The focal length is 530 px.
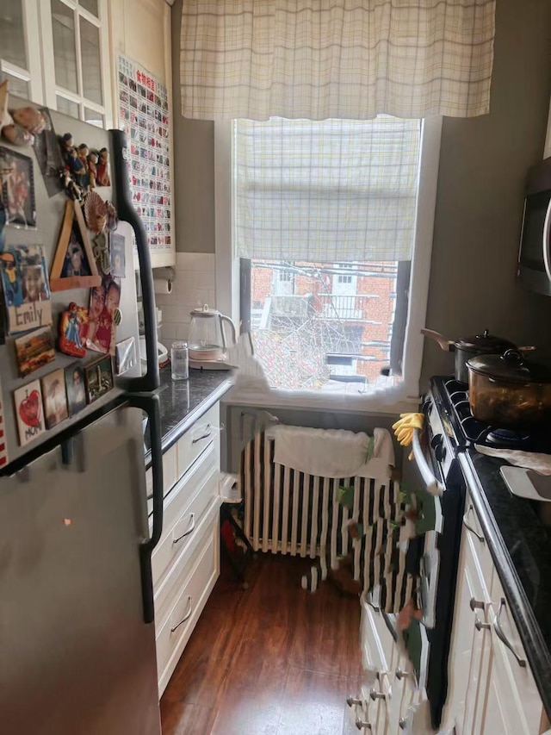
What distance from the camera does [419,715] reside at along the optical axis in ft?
5.29

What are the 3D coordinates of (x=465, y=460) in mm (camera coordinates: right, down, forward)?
(516, 253, 1440)

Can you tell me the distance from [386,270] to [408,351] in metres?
0.37

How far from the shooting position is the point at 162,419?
1.68 metres

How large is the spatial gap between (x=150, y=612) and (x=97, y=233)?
2.87 ft

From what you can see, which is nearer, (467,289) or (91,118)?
(91,118)

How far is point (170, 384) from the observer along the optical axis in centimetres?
206

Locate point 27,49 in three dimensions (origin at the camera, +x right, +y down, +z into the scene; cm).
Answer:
(-60, -77, 129)

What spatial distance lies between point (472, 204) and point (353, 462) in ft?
3.92

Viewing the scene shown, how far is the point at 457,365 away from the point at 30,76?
5.33ft

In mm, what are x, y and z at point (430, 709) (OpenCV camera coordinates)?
(476, 1046, 1623)

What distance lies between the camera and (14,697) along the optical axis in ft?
2.55

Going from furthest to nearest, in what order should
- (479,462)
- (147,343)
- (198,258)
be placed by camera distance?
(198,258) > (479,462) > (147,343)

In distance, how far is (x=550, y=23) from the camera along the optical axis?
1979 mm

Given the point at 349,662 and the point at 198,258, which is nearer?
the point at 349,662

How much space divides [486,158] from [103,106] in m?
1.46

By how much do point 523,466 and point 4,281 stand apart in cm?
128

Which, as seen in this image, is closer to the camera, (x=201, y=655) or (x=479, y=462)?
(x=479, y=462)

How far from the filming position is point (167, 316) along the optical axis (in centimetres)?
250

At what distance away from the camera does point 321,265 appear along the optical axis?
7.80ft

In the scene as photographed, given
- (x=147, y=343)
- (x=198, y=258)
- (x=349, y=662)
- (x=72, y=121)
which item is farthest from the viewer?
(x=198, y=258)

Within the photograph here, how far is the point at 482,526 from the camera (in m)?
1.18

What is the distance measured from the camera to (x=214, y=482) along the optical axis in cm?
211
